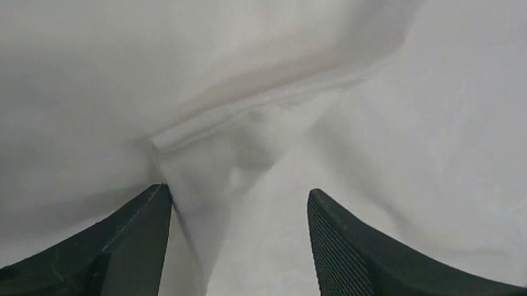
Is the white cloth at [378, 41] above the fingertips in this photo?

yes

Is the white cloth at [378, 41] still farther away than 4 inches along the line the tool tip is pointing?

no

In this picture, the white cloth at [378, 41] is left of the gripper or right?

right

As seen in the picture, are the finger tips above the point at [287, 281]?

yes

